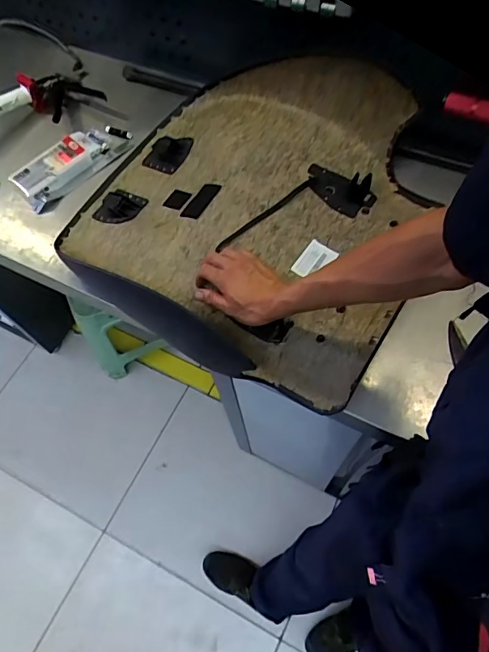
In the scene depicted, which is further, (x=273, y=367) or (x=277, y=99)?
(x=277, y=99)

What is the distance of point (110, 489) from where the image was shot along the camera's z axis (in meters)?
1.479

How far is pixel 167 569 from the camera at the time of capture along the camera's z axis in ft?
4.416

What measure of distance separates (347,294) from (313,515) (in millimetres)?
998

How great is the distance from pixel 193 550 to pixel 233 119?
1151 millimetres

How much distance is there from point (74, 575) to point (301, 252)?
3.955 ft

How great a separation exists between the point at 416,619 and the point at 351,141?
0.728 meters

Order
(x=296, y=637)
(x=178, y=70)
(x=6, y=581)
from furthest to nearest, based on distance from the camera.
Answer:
(x=6, y=581) > (x=296, y=637) > (x=178, y=70)

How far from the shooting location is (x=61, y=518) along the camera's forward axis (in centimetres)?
143.4

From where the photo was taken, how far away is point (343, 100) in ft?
2.746

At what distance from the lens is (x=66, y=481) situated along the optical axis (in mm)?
1479

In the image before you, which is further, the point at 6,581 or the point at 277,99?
the point at 6,581

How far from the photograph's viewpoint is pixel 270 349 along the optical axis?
0.712 meters

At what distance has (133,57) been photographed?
3.325 feet

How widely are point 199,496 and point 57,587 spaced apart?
1.582 ft

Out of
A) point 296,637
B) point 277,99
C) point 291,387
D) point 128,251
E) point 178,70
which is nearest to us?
point 291,387

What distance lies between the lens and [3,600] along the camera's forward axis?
1.379m

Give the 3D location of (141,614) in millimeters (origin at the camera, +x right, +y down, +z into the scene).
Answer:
(-296, 828, 1353)

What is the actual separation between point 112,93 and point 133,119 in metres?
0.071

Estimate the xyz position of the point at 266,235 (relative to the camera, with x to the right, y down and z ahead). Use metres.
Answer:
(0.038, -0.152, 0.795)

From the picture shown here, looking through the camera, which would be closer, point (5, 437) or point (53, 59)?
point (53, 59)

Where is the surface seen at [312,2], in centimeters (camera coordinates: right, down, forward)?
(9.8, -46.2, 67.4)

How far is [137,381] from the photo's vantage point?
5.327ft
